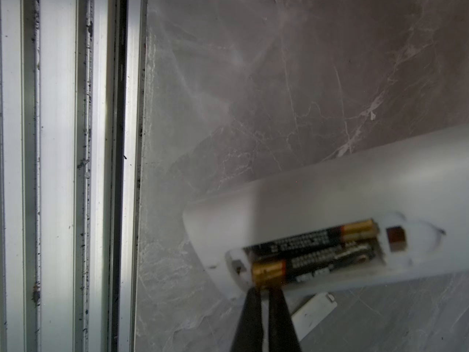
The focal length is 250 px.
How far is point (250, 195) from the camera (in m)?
0.086
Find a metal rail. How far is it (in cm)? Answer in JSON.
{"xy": [51, 174], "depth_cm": 17.1}
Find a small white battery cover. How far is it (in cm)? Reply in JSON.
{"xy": [313, 313], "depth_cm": 23.2}
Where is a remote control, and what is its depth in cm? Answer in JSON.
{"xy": [459, 181], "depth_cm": 6.7}
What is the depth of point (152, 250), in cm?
19.3
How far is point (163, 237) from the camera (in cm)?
19.4
